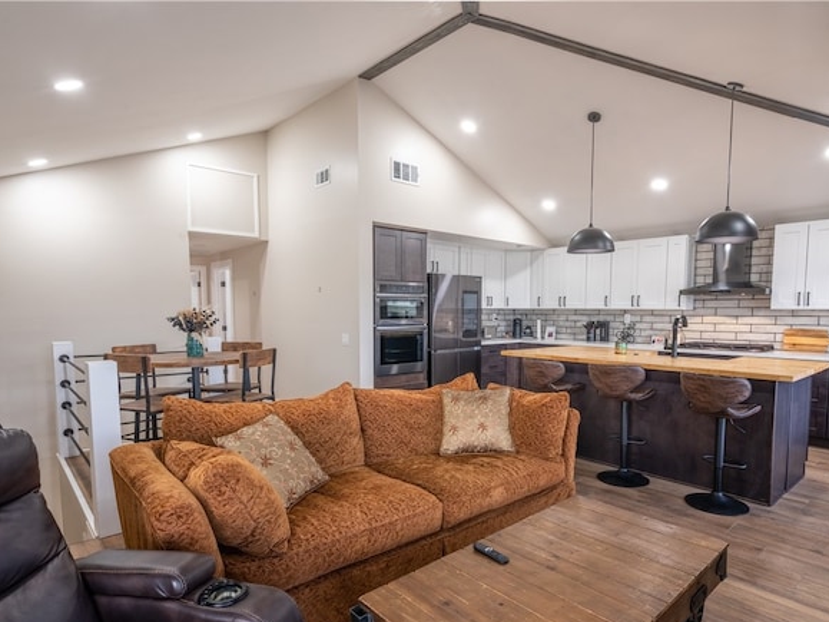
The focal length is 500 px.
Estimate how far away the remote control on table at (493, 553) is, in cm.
187.2
